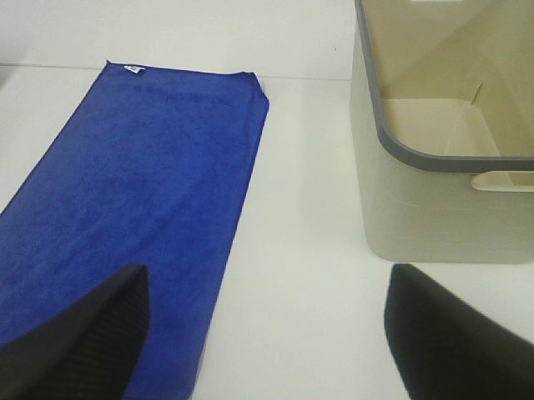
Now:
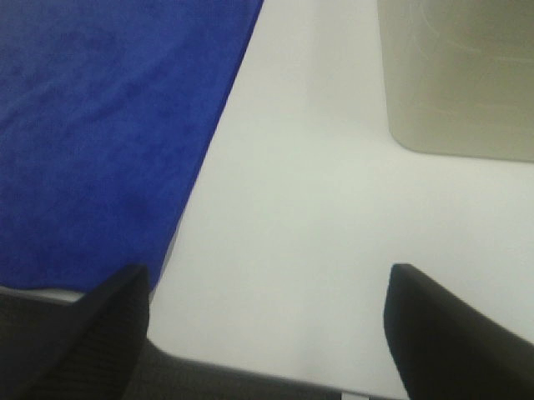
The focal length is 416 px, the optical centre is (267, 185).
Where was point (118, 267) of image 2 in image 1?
[163, 379]
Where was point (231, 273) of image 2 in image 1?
[250, 377]
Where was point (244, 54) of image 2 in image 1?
[248, 184]
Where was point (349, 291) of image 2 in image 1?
[343, 386]
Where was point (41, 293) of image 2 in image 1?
out of view
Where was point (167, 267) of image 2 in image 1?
[200, 375]
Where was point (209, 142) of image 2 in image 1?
[226, 264]
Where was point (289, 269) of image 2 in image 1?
[295, 370]
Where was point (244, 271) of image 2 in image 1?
[260, 374]
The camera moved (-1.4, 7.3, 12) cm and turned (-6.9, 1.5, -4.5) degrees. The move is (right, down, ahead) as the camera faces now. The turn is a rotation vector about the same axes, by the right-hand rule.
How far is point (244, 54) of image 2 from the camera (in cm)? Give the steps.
Match in image 1: (248, 184)
Lens distortion: small
Without the rotation = (248, 184) rotated by (6.9, -1.5, 4.5) degrees = (239, 132)
Parallax in y = 132 - 54 = 78 px
Pixels from centre = 132 - 185 = -53 px
Depth = (focal length × move down - pixels from centre × move ahead) / parallax = (416 × 7.3 - (-53) × 12) / 78 = (3036.8 - (-636)) / 78 = 3672.8 / 78 = 47.1 cm
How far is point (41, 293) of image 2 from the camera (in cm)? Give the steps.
Match in image 1: out of view, so can't triangulate
Estimated depth ≈ 33.3 cm
